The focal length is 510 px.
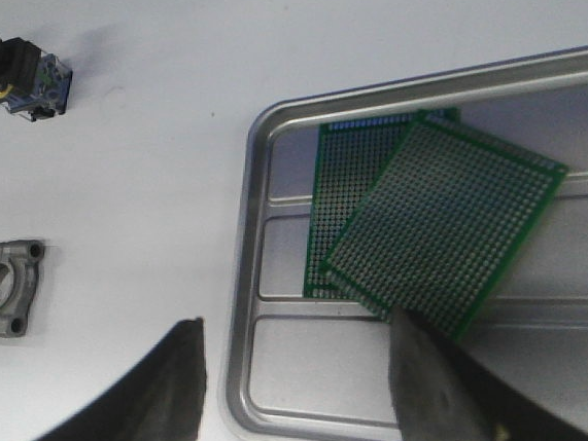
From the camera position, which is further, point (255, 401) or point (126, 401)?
point (255, 401)

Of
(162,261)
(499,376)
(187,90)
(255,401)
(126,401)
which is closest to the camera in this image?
(126,401)

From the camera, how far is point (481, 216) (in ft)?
0.620

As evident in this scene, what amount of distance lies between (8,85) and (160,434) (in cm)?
27.4

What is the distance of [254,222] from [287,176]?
0.087 ft

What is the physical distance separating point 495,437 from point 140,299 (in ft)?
0.685

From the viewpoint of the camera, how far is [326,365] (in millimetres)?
200

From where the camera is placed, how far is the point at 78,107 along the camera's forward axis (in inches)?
12.48

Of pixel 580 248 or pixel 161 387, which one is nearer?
pixel 161 387

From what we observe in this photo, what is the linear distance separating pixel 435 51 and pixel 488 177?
6.9cm

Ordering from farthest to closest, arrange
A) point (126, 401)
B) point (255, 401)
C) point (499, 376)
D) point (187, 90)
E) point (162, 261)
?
point (187, 90)
point (162, 261)
point (255, 401)
point (499, 376)
point (126, 401)

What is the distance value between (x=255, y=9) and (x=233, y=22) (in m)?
0.015

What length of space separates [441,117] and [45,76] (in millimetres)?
239

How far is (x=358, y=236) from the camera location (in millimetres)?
207

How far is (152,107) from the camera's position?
0.290 m

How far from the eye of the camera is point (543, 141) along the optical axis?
194mm

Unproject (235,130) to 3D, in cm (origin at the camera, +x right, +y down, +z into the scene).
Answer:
(-3.0, -4.7, 26.1)

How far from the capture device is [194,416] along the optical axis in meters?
0.106

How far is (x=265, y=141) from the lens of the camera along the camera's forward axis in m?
0.244

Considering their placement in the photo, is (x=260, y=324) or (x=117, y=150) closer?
(x=260, y=324)

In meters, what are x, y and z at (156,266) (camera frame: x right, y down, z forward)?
(-0.069, 0.023, 0.253)

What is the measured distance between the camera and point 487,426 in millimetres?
71

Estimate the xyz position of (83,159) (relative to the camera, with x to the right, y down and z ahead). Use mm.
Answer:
(-124, -36, 299)
